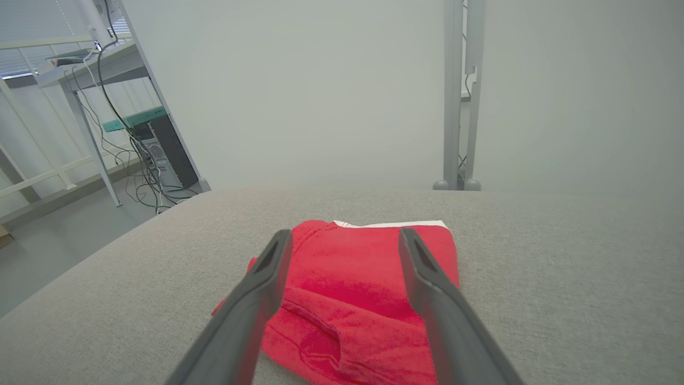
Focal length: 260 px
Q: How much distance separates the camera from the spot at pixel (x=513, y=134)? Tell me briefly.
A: Close to 58.2 cm.
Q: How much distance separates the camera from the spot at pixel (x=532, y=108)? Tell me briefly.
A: Close to 54.1 cm.
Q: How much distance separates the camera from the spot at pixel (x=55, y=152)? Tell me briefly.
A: Close to 190.2 cm.
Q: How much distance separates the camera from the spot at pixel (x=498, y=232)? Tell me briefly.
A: Close to 28.0 cm.
